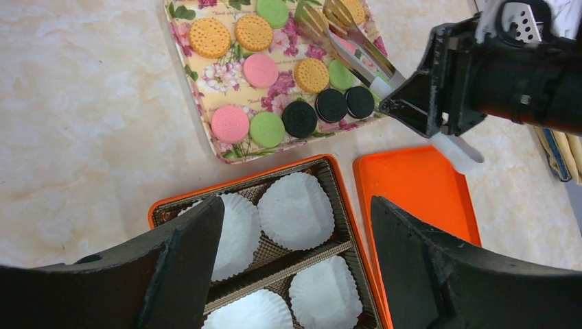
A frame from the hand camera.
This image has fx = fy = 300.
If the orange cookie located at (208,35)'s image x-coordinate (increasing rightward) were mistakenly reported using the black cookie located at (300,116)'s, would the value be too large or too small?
Too large.

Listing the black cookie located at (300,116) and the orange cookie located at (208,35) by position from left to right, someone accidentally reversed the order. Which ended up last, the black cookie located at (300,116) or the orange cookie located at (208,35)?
The orange cookie.

